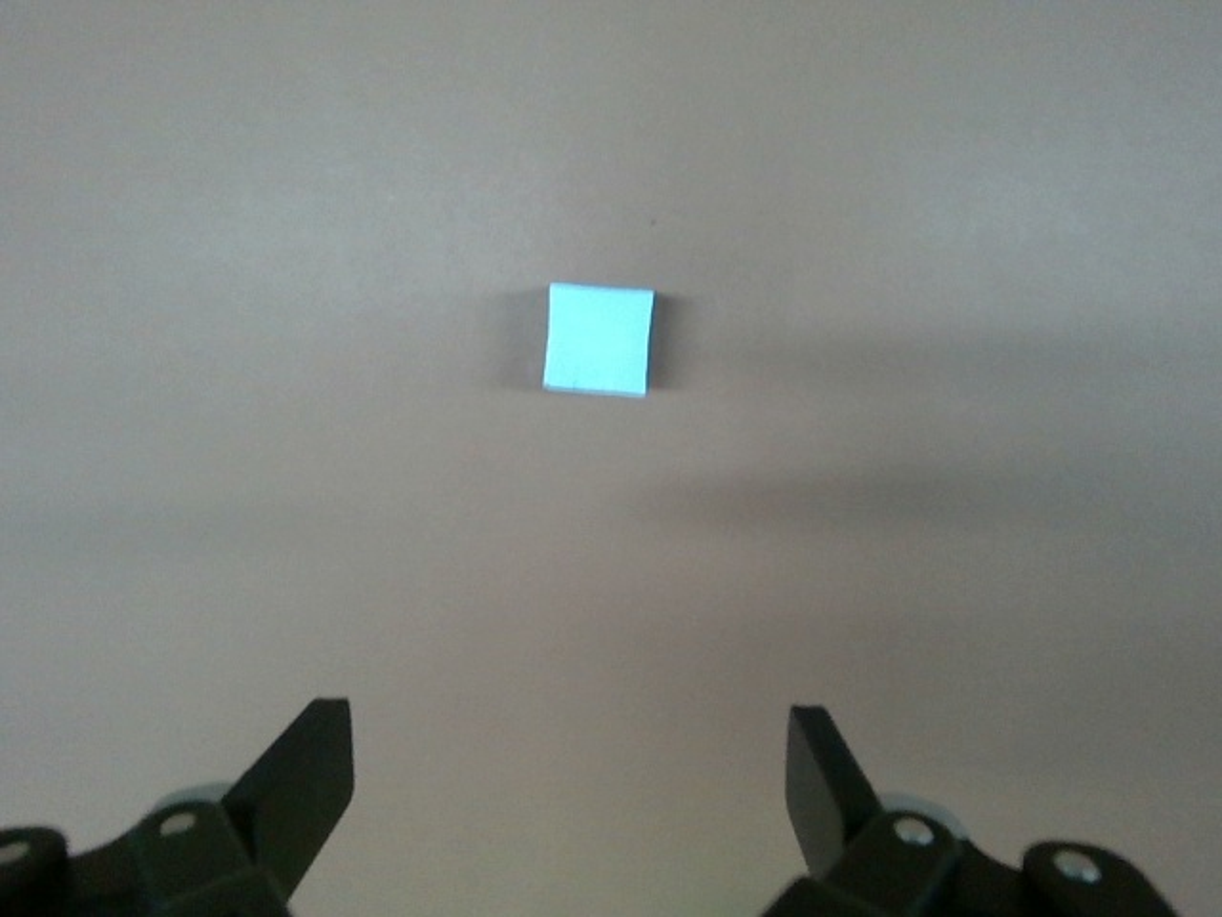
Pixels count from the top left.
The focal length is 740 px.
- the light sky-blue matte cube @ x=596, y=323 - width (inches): 2.2
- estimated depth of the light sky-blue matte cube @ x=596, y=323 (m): 0.424
